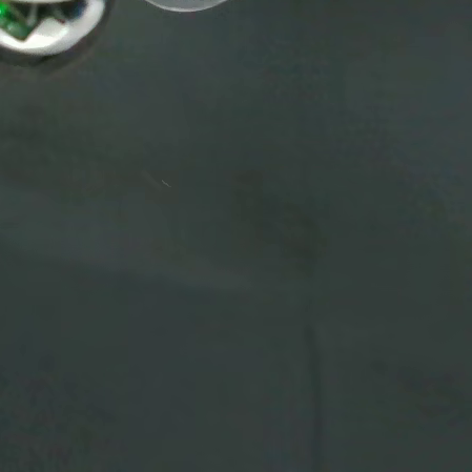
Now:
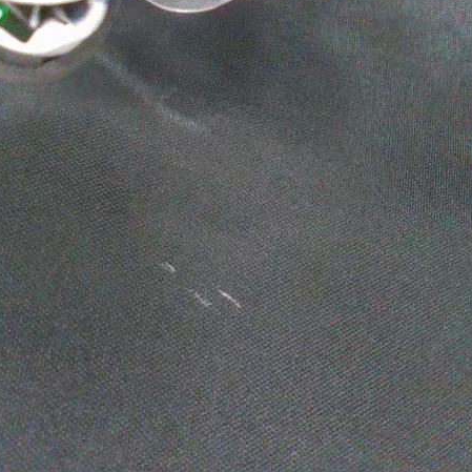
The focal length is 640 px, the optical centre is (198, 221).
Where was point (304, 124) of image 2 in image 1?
[194, 124]
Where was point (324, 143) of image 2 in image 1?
[202, 131]
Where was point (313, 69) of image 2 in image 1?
[196, 103]
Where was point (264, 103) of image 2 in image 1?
[178, 115]
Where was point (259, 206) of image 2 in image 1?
[179, 152]
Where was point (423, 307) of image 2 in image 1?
[242, 190]
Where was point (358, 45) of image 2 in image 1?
[214, 95]
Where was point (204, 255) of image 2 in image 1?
[161, 168]
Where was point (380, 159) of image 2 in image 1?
[224, 137]
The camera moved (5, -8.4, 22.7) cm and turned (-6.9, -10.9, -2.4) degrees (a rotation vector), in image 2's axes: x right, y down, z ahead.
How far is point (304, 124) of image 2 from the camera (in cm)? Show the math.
Same point in image 1: (194, 124)
Lens distortion: small
Without the rotation = (194, 124) rotated by (6.9, 10.9, 2.4) degrees = (325, 43)
Disparity in y = 43 - 124 = -81 px
Pixels from centre = 43 - 221 = -178 px
Depth = (focal length * move down - pixels from centre * move ahead) / disparity = (640 * (-8.4) - (-178) * 22.7) / (-81) = (-5376 - (-4040.6)) / (-81) = -1335.4 / (-81) = 16.5 cm
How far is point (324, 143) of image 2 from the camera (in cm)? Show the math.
Same point in image 1: (202, 131)
Lens distortion: small
Without the rotation = (202, 131) rotated by (6.9, 10.9, 2.4) degrees = (333, 51)
Disparity in y = 51 - 143 = -92 px
Pixels from centre = 51 - 221 = -170 px
Depth = (focal length * move down - pixels from centre * move ahead) / disparity = (640 * (-8.4) - (-170) * 22.7) / (-92) = (-5376 - (-3859)) / (-92) = -1517 / (-92) = 16.5 cm
